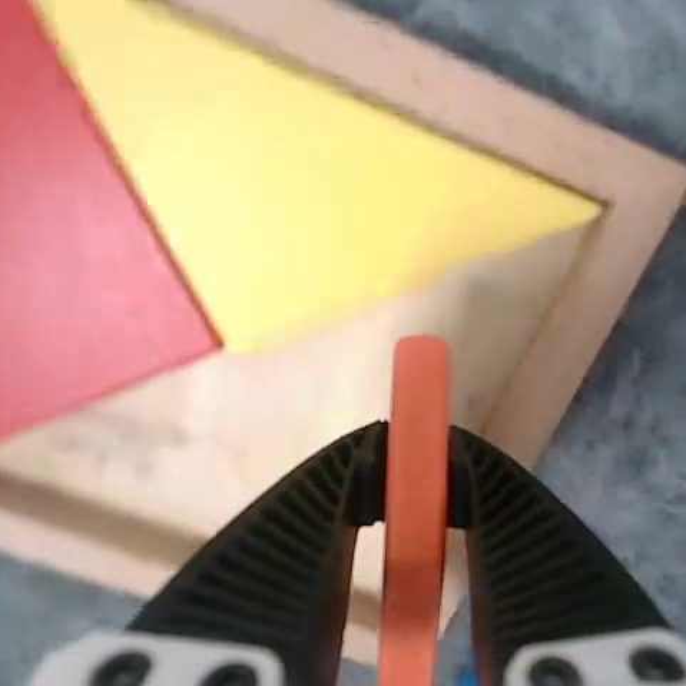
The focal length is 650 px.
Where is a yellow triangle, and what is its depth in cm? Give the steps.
Location: (304, 205)
Edges: (217, 327), (327, 83)
Size in pixels = sqrt((327 - 217)^2 + (327 - 83)^2) = 268 px
Physical size: about 5.0 cm
Distance from the camera = focal length * physical size / size in pixels = 650 * 5.0 / 268 = 12.1 cm
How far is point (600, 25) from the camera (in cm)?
10.7
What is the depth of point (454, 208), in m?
0.114
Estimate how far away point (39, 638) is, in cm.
16.1
